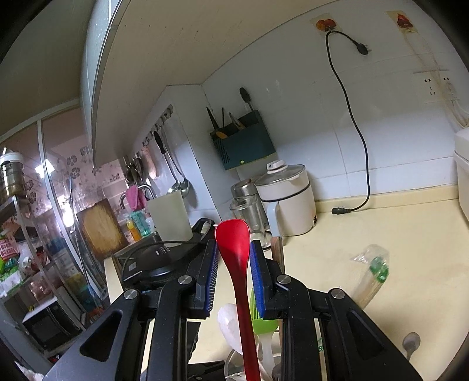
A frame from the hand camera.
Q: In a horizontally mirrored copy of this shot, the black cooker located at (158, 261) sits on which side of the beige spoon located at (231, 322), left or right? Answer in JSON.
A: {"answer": "right"}
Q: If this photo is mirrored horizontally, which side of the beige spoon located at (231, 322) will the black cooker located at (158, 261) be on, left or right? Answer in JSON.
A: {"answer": "right"}
